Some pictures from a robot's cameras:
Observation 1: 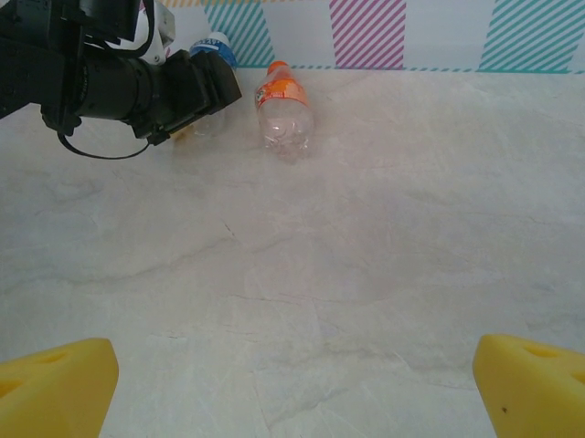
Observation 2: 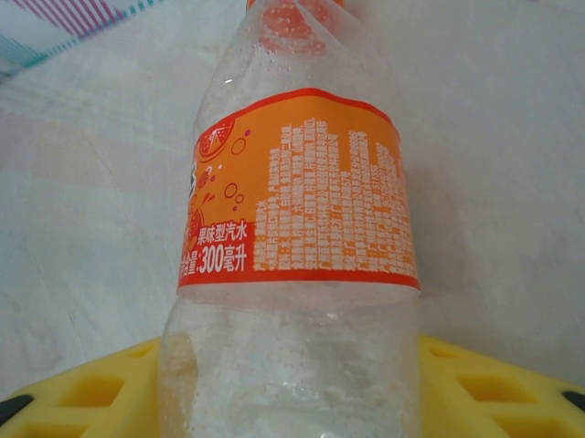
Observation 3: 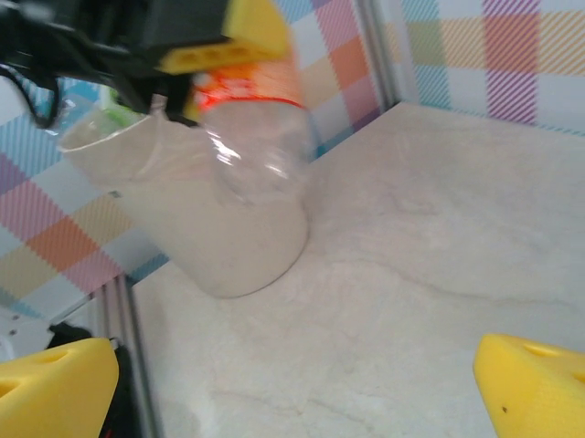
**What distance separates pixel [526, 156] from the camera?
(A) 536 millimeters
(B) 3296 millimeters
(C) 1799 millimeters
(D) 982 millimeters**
A

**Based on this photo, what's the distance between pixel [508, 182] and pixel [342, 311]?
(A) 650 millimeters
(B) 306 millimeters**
B

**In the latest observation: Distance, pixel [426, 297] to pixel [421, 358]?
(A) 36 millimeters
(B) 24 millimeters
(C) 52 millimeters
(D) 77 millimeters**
D

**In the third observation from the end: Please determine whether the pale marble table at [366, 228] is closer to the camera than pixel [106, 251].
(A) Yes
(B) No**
A

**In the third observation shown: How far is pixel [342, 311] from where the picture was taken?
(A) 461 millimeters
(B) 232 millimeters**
A

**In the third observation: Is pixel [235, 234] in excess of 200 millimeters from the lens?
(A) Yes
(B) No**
A

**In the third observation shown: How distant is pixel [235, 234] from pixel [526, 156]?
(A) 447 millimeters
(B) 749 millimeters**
A

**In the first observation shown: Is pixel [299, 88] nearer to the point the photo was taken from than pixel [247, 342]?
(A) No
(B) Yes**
A

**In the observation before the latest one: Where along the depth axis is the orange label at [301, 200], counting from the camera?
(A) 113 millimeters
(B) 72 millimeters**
B

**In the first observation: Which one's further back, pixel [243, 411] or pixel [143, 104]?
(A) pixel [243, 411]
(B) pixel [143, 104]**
B

